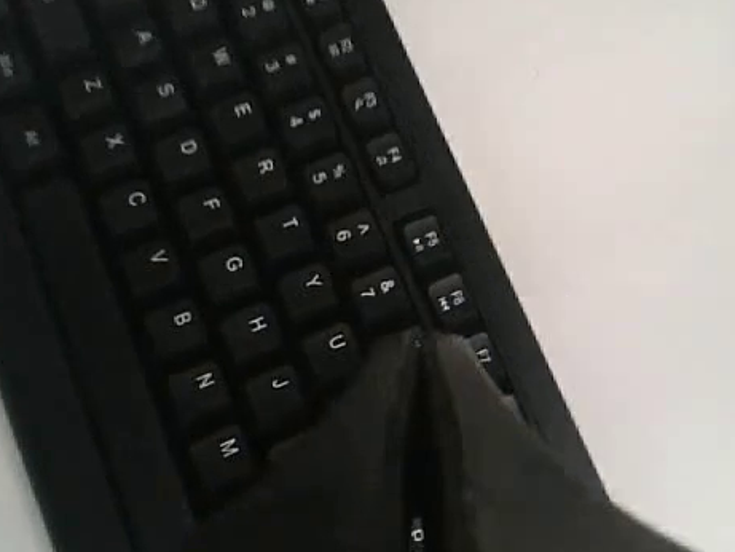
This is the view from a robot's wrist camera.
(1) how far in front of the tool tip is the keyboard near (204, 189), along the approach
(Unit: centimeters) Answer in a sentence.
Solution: Along the tool axis, the keyboard sits beyond the tool tip by 11.9 centimetres.
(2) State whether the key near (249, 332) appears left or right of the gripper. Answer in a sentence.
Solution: In the photo, the key near (249, 332) is found to the left of the gripper.
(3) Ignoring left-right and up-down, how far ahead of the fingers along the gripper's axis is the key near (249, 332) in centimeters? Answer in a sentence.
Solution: Along where the gripper points, the separation between its tips and the key near (249, 332) is 9.7 centimetres.
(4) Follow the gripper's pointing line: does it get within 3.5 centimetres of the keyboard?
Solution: No
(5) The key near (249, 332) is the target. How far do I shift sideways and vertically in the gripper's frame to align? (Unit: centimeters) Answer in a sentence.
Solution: The sideways and vertical offset from the gripper's axis to the key near (249, 332) is 4.6 centimetres to the left and 3.6 centimetres down.
